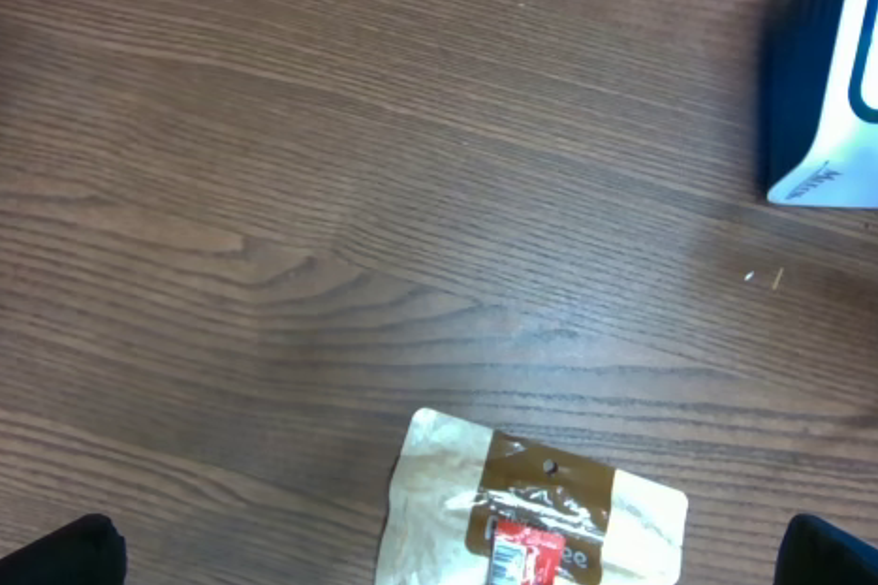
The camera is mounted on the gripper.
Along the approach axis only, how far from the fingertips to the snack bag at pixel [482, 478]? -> Around 0.182 meters to go.
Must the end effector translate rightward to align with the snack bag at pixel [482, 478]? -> Yes
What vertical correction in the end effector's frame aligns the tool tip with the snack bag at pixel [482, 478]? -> Go 0.134 meters down.
